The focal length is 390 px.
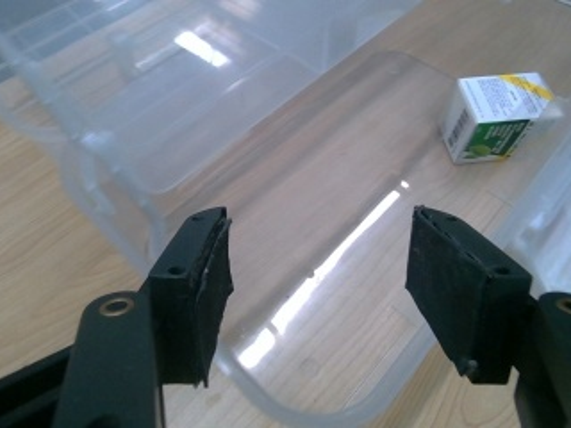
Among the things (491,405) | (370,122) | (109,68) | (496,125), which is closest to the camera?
(491,405)

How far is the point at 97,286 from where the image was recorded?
26.1 cm

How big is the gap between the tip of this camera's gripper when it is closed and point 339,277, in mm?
154

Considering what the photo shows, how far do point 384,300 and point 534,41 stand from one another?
320 millimetres

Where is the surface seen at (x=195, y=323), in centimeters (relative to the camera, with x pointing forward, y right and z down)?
(7.2, -1.7, 2.1)

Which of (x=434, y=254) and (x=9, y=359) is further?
(x=9, y=359)

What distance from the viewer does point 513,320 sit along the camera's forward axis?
0.236ft

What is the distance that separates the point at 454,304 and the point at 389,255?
0.19 meters

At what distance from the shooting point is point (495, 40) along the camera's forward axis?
38.8 cm

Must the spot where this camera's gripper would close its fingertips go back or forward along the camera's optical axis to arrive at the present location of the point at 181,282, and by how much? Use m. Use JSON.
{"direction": "back", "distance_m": 0.044}

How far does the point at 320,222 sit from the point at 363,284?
0.06 m

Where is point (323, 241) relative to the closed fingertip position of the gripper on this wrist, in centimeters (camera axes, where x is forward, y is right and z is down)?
(16.1, 1.9, 1.2)

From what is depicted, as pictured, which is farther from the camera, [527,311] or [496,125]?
[496,125]

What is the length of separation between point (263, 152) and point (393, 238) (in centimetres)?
12.3

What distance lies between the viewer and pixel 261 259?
0.880 ft

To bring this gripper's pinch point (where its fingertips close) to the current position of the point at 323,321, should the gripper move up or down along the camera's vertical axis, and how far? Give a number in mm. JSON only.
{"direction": "down", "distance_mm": 61}

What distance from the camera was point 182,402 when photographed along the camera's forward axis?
223mm

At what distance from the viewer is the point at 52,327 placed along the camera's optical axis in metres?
0.25

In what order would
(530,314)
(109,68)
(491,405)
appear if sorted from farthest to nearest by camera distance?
(109,68) → (491,405) → (530,314)

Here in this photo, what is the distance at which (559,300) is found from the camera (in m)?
0.07

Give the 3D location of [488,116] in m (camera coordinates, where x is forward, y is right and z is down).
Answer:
(0.267, 0.139, -0.067)

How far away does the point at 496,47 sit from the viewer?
0.38 m

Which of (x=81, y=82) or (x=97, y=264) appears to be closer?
(x=97, y=264)

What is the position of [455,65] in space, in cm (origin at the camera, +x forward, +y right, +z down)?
(36.9, 16.2, -14.2)

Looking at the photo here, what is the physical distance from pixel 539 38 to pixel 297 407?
0.41m

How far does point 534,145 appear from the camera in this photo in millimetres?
315
